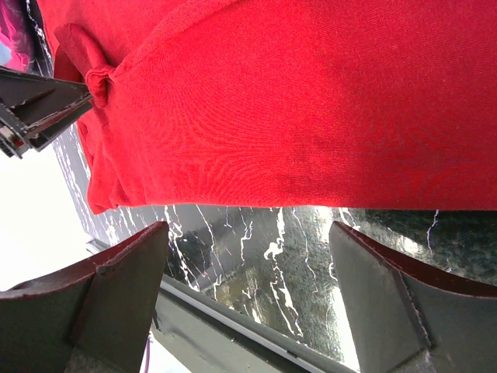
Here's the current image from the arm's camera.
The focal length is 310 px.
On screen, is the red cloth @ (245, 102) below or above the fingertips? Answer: Above.
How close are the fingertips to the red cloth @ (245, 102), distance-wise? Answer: Roughly 7.9 centimetres.
